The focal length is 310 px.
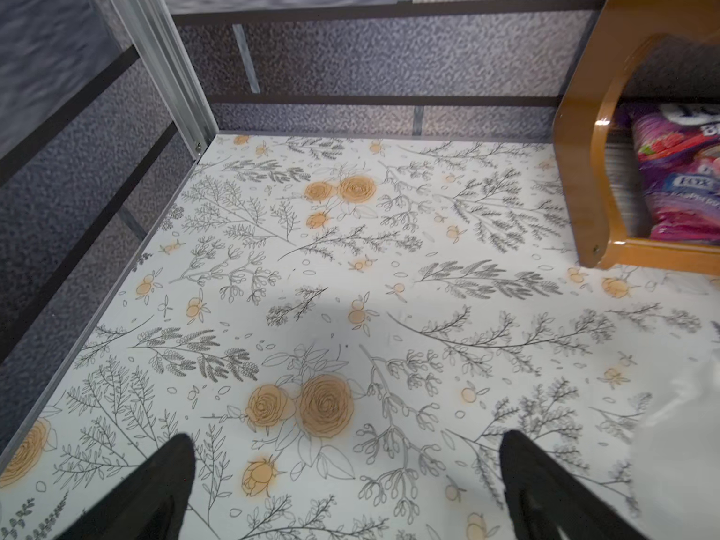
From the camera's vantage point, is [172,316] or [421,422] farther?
[172,316]

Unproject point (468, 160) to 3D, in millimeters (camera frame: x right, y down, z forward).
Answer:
(116, -110, 346)

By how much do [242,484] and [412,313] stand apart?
6.18 inches

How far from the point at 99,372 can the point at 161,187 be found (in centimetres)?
23.5

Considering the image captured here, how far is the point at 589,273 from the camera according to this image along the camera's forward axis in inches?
10.34

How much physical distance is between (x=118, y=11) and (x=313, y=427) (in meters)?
0.416

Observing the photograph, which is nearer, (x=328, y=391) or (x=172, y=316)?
(x=328, y=391)

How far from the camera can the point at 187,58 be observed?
357 millimetres

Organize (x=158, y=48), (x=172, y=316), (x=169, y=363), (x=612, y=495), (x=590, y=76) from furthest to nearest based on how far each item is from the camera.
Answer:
1. (x=158, y=48)
2. (x=590, y=76)
3. (x=172, y=316)
4. (x=169, y=363)
5. (x=612, y=495)

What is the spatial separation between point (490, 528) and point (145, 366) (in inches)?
9.84

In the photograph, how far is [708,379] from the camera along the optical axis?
0.713 feet

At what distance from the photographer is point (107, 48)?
0.304 meters

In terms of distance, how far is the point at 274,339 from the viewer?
242 millimetres

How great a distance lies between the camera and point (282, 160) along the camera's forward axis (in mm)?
362

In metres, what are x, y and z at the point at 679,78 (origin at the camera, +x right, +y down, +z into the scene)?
(0.291, -0.165, 0.305)

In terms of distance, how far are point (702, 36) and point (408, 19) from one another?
0.221m

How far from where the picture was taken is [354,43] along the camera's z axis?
1.070 feet

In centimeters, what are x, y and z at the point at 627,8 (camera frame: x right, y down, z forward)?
(18.9, -17.5, 23.4)

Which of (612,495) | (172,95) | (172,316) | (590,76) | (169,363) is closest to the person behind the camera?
(612,495)

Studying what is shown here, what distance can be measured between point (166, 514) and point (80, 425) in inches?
7.90

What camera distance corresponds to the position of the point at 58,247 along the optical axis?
10.81 inches

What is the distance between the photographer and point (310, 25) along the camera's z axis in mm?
318

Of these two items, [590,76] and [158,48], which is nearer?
[590,76]
